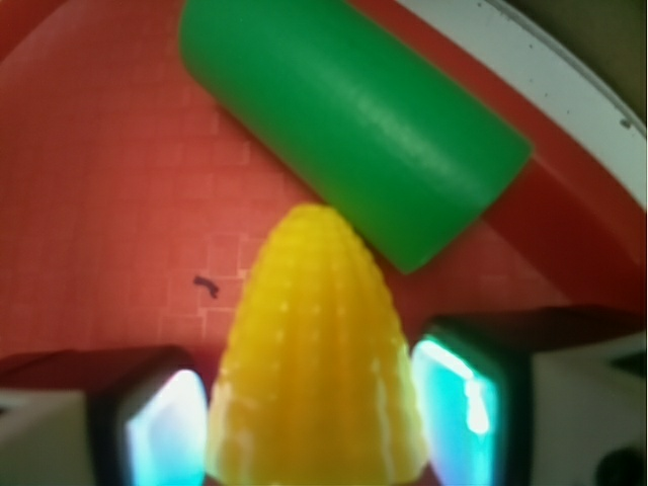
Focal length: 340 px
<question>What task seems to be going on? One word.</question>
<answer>Grasping</answer>
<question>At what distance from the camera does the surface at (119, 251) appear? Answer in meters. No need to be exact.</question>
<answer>0.08m.</answer>
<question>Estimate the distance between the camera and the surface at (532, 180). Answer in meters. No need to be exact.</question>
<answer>0.06m.</answer>
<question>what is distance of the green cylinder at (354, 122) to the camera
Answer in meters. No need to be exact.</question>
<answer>0.05m.</answer>
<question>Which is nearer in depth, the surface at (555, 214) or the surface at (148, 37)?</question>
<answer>The surface at (555, 214).</answer>
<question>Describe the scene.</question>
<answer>A yellow toy corn cob with a bumpy surface sits between two gripper fingers at the bottom of the view. A smooth green cylinder lies just beyond it on a red surface with a faint grid pattern. A pale curved rim is visible at the upper right.</answer>
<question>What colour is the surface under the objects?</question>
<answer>The surface under the objects is red.</answer>
